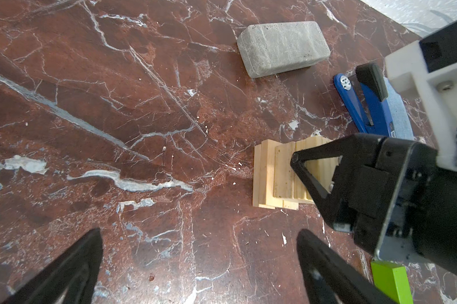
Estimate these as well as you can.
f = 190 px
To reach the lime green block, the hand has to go right.
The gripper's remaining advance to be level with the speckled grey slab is 24.7 cm.
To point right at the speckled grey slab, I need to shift 12.1 cm right and 6.6 cm up.
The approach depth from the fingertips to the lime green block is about 9.4 cm.
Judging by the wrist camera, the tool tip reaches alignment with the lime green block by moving down.
